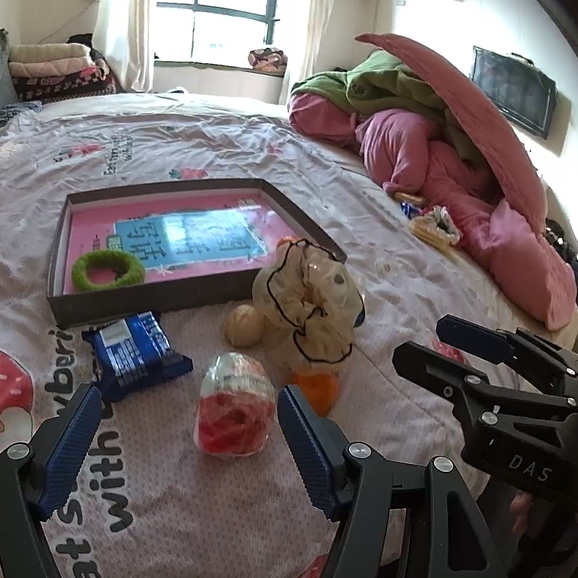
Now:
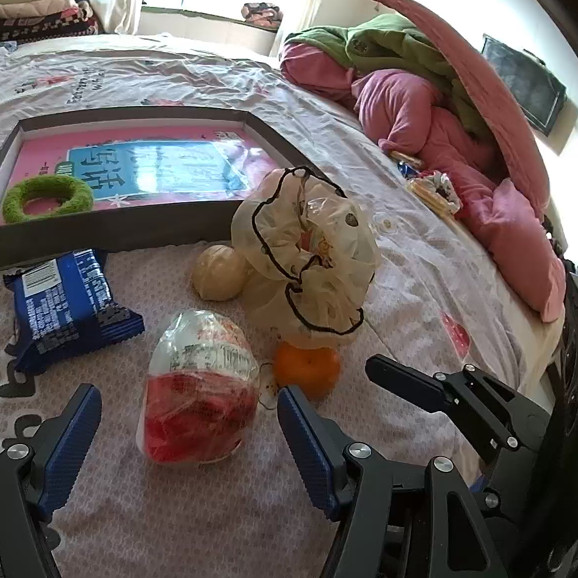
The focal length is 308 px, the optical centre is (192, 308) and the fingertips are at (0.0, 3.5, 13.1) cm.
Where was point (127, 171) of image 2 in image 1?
[166, 243]
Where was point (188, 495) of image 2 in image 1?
[228, 480]
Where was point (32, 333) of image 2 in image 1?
[115, 372]
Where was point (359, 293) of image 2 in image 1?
[348, 333]
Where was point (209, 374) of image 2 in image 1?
[240, 392]
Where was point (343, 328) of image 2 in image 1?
[334, 359]
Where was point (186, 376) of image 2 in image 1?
[225, 395]
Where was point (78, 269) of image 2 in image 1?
[143, 327]
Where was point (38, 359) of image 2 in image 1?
[118, 390]
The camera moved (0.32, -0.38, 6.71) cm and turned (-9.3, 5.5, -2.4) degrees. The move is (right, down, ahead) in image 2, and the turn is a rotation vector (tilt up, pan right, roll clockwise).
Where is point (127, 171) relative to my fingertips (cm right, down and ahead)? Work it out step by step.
Match in image 1: (166, 243)
Lens distortion: too large to triangulate
Depth ~ 26.4 cm
Right of the camera ~ -6.1 cm
Down from the camera ~ -12.9 cm
From the fingertips = (right, down, depth) - fingertips = (-6.1, -12.9, 26.4) - (0.0, 3.5, 13.1) = (-6.1, -16.4, 13.3) cm
Between the fingers? no
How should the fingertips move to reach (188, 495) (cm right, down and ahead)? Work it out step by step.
Match in image 1: (228, 480)
Lens distortion: large, but it has little effect on this depth
Corrected for the turn = (228, 480) rotated by (9.3, -5.5, 2.4) degrees = (191, 419)
Shift in y = 419 - 495 = -76 px
Pixels from centre = 419 - 308 = 111 px
Depth = (focal length * move down - pixels from centre * move ahead) / shift = (308 * (-0.38) - 111 * 6.71) / (-76) = (-117.04 - 744.81) / (-76) = -861.85 / (-76) = 11.3 cm
Right of the camera ~ -0.2 cm
Down from the camera ~ 7.9 cm
From the fingertips = (right, down, depth) - fingertips = (-0.2, 7.9, 11.3) - (0.0, 3.5, 13.1) = (-0.2, 4.4, -1.8) cm
Between the fingers? no
